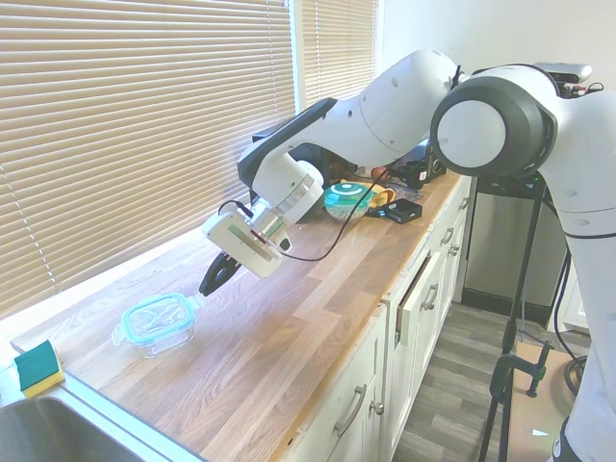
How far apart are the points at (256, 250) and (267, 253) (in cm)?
3.1
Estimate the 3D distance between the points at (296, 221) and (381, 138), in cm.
26.0
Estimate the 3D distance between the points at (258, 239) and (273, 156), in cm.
20.7
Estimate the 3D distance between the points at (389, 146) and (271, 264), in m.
0.429
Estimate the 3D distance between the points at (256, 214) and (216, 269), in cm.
14.4
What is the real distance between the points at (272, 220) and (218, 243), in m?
0.117
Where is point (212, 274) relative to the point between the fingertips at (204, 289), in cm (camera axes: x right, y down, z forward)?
2.0, -3.2, -1.3
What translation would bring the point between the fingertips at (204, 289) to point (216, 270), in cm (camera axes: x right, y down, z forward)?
2.9, -4.1, -1.7
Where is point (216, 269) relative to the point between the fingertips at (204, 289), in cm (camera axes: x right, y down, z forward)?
2.8, -4.4, -1.4
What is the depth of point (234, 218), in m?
0.761
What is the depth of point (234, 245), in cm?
78.7
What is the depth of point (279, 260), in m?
0.862
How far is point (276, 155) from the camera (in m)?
0.655
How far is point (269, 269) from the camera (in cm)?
86.4
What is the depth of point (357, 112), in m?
0.537
